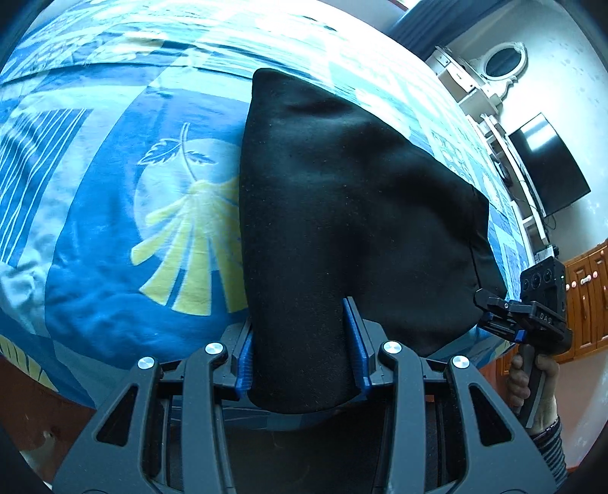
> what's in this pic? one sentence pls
A gripper's two jaws are at the edge of a piece of black fabric lying on a blue patterned bedspread, with a hand holding another gripper device at the right and a TV and mirror in the background.
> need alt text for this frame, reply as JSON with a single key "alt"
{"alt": "Wrist camera view of gripper jaws around the edge of a black cloth on a blue patterned bedspread"}
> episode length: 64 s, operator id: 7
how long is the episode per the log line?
64 s
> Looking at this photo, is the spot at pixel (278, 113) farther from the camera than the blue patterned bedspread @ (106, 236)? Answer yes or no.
Yes.
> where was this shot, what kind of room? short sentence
It looks like a bedroom, over a bed.
